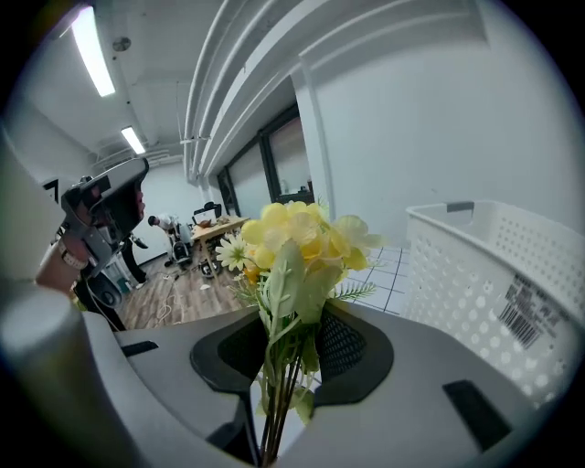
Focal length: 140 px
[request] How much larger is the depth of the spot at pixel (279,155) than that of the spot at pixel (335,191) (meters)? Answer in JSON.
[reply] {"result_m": 0.67}
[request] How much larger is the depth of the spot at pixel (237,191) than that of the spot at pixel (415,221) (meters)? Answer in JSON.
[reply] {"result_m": 2.63}
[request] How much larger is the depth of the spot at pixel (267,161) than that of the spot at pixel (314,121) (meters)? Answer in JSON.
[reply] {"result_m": 0.89}
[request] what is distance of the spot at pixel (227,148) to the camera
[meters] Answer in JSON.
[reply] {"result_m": 1.74}
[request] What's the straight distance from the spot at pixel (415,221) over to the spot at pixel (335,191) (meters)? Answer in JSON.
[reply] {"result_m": 0.71}
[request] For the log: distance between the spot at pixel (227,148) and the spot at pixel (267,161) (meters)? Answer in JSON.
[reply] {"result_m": 0.81}
